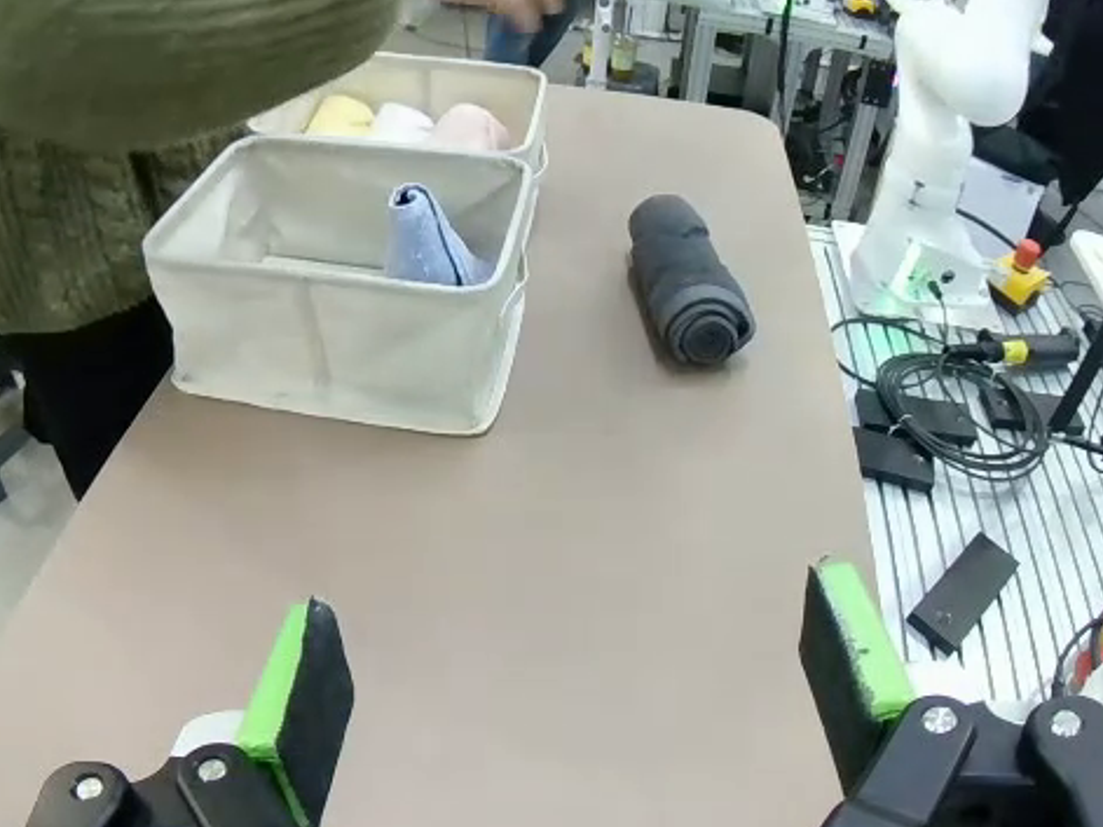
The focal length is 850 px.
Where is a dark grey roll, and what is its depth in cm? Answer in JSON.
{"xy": [699, 315], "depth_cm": 70.1}
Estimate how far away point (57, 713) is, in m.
0.459
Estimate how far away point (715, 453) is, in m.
0.665
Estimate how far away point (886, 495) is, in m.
0.826
